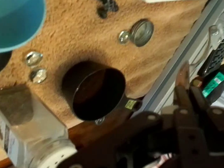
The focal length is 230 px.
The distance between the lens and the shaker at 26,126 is 0.217 metres.
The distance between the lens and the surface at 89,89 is 0.339 metres.
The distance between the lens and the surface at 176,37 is 0.439 metres.
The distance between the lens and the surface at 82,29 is 0.281 metres.
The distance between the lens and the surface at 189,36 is 0.462 metres.
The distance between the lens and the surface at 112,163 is 0.091 metres.
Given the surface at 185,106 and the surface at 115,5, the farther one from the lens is the surface at 115,5.
